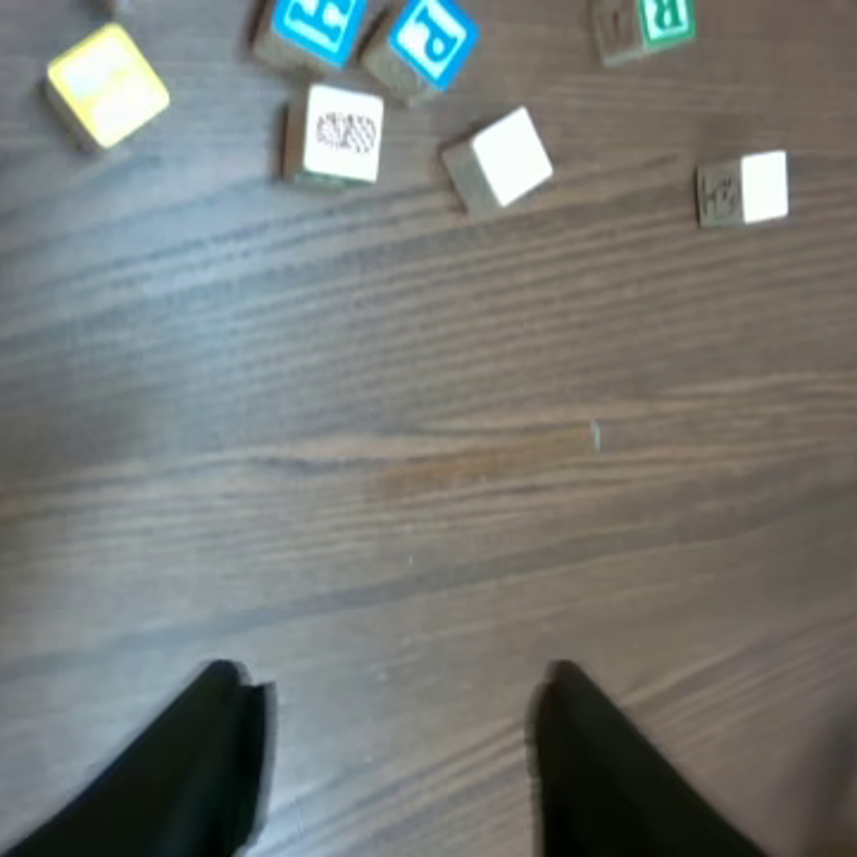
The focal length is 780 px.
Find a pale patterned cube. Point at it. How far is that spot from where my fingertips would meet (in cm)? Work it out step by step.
Where the fingertips would meet: at (365, 705), depth ≈ 9.5 cm
Pale patterned cube: at (501, 163), depth ≈ 31.9 cm
Forward = object depth − fingertip depth = 31.9 − 9.5 = 22.4 cm
Right of the fingertips ≈ 5.4 cm
Down from the fingertips ≈ -14.5 cm
Total distance = √(forward² + right² + down²) = √(22.4² + 5.4² + (-14.5)²) = 27.2 cm
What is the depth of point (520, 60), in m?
0.348
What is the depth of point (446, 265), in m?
0.350
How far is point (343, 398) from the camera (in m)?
0.342
